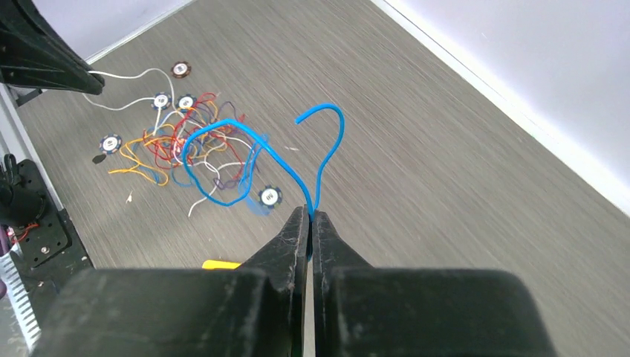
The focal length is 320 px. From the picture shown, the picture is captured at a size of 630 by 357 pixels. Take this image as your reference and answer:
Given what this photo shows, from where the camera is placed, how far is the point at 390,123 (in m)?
0.57

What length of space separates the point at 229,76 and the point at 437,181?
1.421 ft

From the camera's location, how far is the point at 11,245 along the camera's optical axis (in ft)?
1.77

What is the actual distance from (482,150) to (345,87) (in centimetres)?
26.6

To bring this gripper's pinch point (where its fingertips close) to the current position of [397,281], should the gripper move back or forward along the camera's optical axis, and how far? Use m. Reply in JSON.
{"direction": "back", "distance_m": 0.115}

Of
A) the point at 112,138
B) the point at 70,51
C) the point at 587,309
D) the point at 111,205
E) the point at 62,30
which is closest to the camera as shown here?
the point at 70,51

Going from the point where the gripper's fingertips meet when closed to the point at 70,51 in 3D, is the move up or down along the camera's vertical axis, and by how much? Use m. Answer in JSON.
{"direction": "up", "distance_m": 0.149}

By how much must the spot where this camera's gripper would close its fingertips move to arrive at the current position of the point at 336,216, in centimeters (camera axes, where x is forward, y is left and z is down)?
(36.9, -3.4, 4.2)

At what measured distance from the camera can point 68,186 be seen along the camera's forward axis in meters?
0.57

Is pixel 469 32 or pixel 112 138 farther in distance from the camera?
pixel 112 138

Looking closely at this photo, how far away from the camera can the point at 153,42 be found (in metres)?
0.67

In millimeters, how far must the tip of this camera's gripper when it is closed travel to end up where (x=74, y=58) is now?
341

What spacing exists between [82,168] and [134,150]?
98 millimetres

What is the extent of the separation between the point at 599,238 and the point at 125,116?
83.1cm

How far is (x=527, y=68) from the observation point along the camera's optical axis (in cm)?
51.1

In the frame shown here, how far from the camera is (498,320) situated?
3.1 cm

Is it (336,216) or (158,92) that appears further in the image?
(158,92)

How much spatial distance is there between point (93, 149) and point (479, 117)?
703 mm

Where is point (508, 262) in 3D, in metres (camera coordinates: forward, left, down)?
(0.478, -0.288, 0.124)

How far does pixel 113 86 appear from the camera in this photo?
637mm

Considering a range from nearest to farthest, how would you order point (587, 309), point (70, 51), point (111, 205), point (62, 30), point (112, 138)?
point (70, 51), point (587, 309), point (111, 205), point (112, 138), point (62, 30)

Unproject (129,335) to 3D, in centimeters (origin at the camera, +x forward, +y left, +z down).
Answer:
(3.0, 1.8, 1.5)

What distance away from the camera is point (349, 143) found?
0.56 meters

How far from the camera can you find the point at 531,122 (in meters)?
0.55

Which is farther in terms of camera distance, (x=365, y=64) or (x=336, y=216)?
(x=365, y=64)

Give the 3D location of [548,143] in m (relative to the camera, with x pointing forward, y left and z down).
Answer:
(0.539, -0.393, -0.062)

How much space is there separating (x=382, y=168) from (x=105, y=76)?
58.2 centimetres
